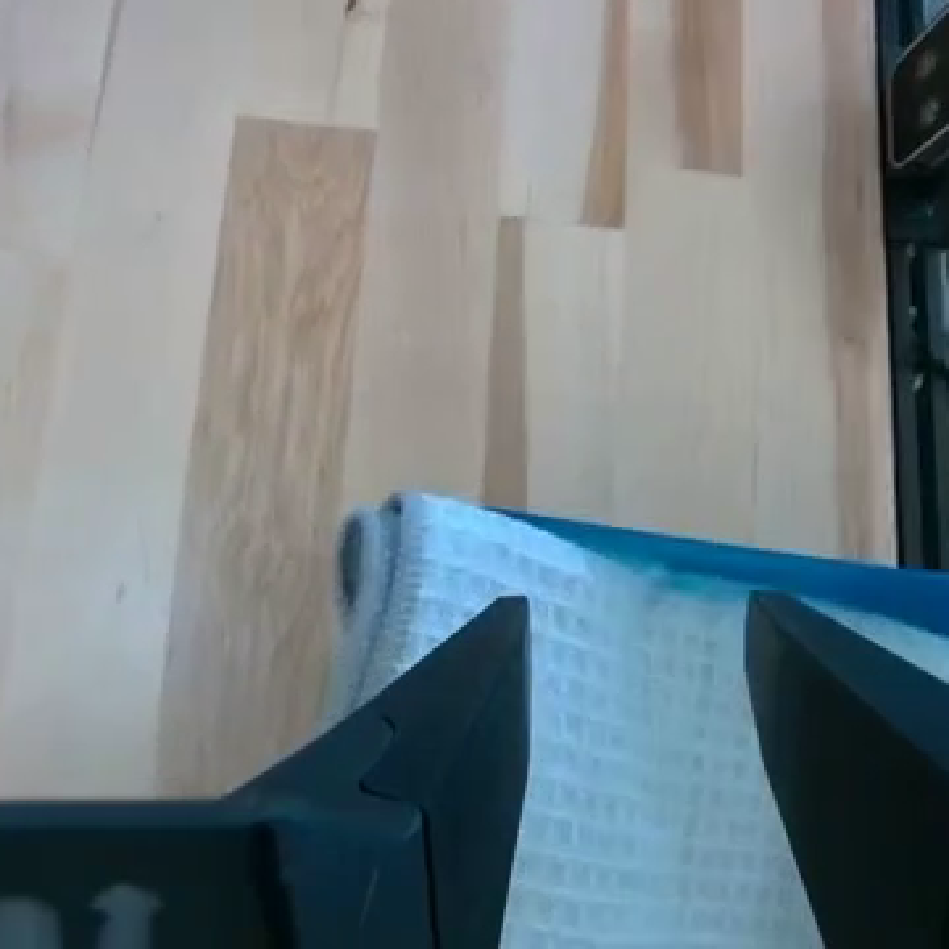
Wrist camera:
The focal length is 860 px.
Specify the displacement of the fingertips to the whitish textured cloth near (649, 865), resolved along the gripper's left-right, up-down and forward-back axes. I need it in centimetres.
right 1.2cm; down 10.0cm; forward 6.4cm
